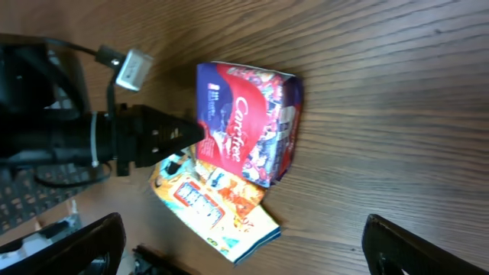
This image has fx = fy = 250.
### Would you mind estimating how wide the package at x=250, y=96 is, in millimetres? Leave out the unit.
121

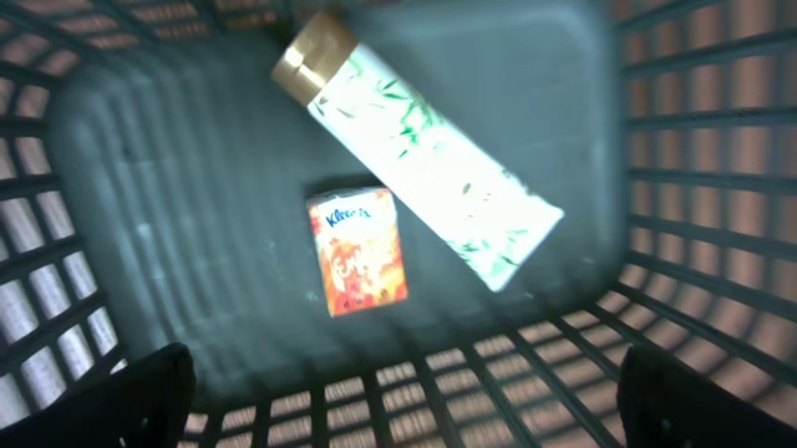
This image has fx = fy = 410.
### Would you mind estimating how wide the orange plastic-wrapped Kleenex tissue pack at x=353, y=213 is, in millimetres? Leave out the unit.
51

